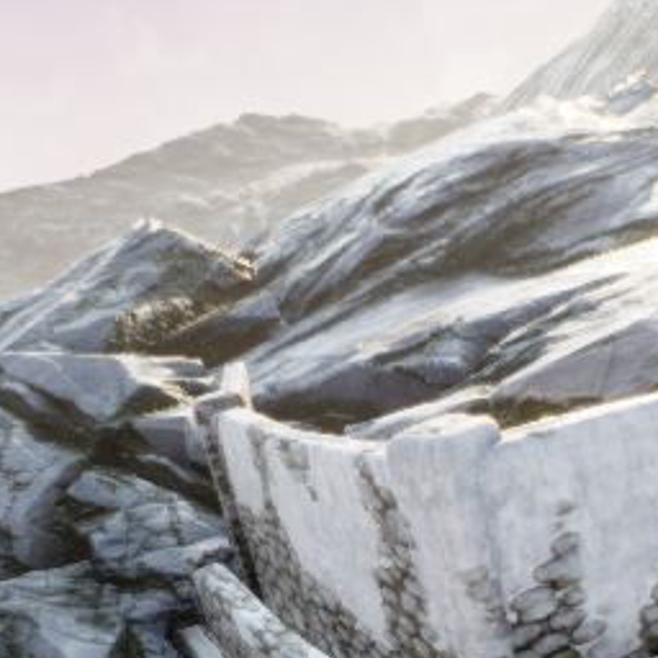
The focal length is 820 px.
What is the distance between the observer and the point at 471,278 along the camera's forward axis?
19.3 meters

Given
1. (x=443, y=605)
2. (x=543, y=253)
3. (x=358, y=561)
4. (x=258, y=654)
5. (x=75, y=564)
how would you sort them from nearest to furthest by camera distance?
(x=443, y=605) → (x=358, y=561) → (x=258, y=654) → (x=75, y=564) → (x=543, y=253)

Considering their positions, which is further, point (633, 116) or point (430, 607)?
point (633, 116)

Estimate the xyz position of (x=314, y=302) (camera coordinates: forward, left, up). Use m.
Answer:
(21.08, 0.36, 0.54)

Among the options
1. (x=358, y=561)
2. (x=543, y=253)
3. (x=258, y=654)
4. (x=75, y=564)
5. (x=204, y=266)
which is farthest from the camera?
(x=204, y=266)

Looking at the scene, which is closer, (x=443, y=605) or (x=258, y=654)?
(x=443, y=605)

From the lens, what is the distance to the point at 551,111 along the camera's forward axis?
24833mm

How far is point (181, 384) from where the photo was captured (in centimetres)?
1567

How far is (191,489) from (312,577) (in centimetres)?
497

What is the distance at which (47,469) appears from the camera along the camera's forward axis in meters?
13.3

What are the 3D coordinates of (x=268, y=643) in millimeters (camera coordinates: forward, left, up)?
(8581, 669, -3465)

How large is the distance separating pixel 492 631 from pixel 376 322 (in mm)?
12384

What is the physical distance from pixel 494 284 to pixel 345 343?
3786 millimetres

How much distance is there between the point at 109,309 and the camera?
780 inches

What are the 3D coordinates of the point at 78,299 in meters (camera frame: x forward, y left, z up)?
(20.04, 5.95, 0.58)

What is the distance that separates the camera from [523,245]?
20.1 metres

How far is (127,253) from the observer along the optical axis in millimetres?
21788

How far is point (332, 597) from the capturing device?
8.93 meters

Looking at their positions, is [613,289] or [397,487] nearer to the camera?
[397,487]

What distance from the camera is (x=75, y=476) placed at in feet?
44.3

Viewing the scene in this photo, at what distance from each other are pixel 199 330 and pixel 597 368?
11.8 metres

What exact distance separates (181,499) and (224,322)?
25.2ft

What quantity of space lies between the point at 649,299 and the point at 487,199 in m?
10.2
